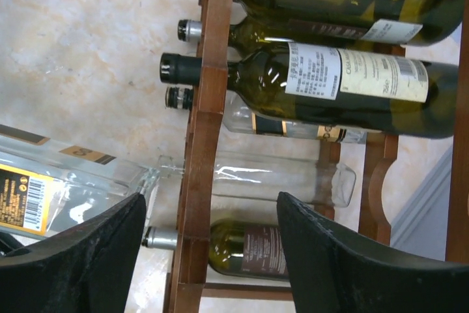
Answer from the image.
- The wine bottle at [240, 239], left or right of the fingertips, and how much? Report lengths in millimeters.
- Centering the tool tip on the wine bottle at [240, 239] calls for a sideways translation of 29 millimeters right.
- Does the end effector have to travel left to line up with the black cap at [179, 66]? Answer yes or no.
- Yes.
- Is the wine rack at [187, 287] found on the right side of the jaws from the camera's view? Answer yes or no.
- No.
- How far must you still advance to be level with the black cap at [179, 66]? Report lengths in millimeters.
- In the gripper's forward direction, the gap from the tips to the black cap at [179, 66] measures 151 millimeters.
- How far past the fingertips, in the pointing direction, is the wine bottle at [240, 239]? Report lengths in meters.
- Looking down the gripper's axis, the fingertips are behind the wine bottle at [240, 239] by 0.058 meters.
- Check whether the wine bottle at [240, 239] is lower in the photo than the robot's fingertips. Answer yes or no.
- Yes.
